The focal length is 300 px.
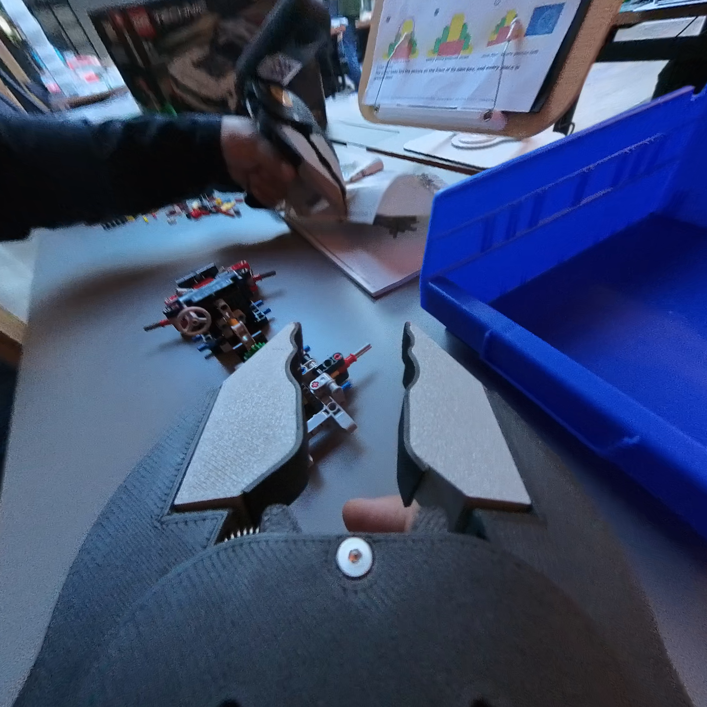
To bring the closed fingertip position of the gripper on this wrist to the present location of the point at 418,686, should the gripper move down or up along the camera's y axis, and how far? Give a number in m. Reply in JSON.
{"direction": "down", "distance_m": 0.056}

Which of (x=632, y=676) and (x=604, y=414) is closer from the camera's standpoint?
(x=632, y=676)

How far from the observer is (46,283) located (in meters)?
0.406

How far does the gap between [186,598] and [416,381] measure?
2.94 inches

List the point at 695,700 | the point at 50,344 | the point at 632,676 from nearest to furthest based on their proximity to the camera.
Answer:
the point at 632,676
the point at 695,700
the point at 50,344

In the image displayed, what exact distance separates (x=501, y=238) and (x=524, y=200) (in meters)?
0.027

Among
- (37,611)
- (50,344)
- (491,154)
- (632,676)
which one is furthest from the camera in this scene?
(491,154)

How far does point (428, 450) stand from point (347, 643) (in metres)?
0.041

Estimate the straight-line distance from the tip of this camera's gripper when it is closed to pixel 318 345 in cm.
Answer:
10.1

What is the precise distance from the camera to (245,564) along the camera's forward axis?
1.92 inches

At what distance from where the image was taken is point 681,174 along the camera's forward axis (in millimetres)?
269

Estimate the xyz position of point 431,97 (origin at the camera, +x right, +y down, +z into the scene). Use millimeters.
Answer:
(106, -352, 407)

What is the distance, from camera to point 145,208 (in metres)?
0.378

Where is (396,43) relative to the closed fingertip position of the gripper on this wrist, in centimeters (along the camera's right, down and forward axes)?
(6.4, -44.3, 28.4)

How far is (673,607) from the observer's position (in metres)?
0.121

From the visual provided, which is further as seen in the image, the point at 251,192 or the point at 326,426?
the point at 251,192

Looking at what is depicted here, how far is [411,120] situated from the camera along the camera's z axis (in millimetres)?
432

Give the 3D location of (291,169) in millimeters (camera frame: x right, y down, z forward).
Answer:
(-68, -200, 322)

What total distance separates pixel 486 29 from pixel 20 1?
15.746 feet

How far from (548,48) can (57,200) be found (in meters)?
0.567

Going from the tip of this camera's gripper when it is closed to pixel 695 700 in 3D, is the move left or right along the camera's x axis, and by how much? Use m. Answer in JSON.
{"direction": "right", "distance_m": 0.123}

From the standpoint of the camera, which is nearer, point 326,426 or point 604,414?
point 604,414

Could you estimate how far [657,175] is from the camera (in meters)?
0.265

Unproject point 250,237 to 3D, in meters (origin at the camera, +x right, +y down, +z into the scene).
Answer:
(-0.141, -0.159, 0.407)

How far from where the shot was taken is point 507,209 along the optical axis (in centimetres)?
20.4

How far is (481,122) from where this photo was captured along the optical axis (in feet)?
1.180

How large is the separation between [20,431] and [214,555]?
1.010 feet
